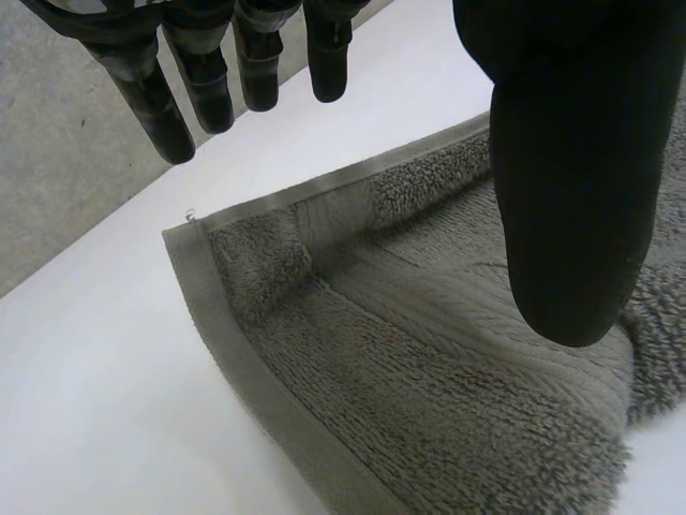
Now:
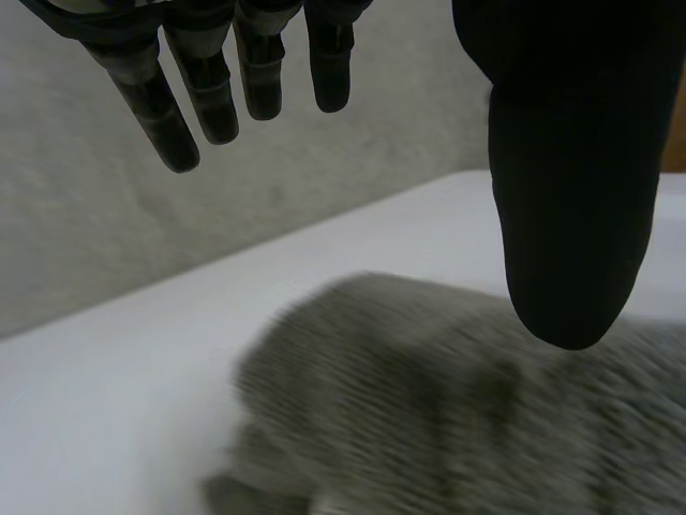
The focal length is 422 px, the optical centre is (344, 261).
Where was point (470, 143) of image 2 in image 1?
out of view
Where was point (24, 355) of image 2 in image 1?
[184, 183]
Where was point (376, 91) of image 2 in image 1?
out of view
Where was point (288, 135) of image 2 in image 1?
out of view
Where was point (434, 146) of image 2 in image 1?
out of view
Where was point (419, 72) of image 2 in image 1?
out of view
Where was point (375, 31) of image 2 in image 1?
out of view
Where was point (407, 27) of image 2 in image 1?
out of view
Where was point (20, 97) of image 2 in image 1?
out of view
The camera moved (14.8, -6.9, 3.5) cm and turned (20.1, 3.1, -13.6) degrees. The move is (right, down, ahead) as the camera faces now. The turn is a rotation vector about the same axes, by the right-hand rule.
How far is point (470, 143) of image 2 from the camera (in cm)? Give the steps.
Match in image 1: out of view, so can't triangulate
Estimated depth ≈ 92.5 cm
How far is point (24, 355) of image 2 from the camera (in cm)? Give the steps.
Match in image 1: (184, 183)
Lens distortion: small
Corrected for the turn = (184, 183) rotated by (-20.1, -3.1, 13.6) degrees = (166, 293)
Disparity in x = 166 − 24 = 142 px
Pixels from centre = 166 − 344 = -178 px
Depth = (focal length × move right − pixels from centre × move ahead) ÷ disparity = (422 × 14.8 − (-178) × 3.5) ÷ 142 = (6245.6 − (-623)) ÷ 142 = 6868.6 ÷ 142 = 48.4 cm
